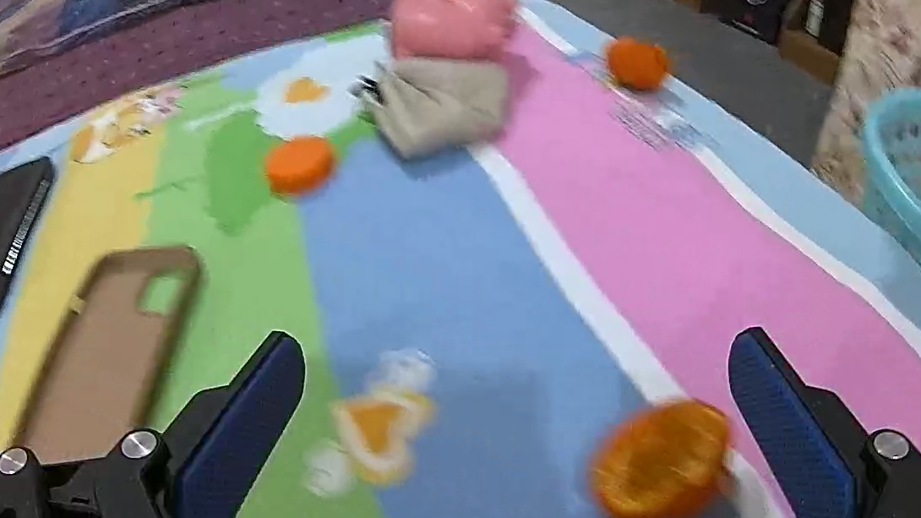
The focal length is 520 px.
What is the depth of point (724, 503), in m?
0.130
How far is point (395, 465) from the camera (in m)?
0.147
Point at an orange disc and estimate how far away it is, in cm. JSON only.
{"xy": [661, 466], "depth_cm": 12.5}
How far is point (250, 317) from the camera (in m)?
0.194
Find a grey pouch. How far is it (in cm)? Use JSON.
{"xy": [426, 104], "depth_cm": 28.5}
